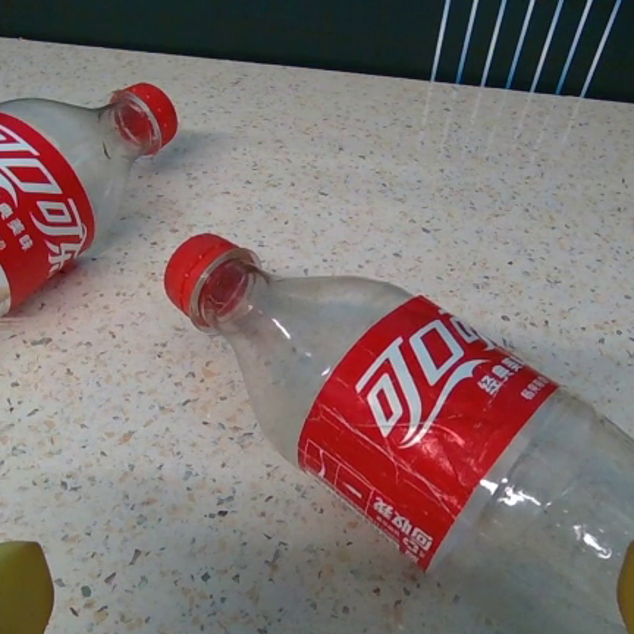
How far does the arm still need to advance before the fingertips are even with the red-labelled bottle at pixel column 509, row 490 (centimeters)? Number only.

3.5

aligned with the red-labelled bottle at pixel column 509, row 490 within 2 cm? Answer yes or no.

no

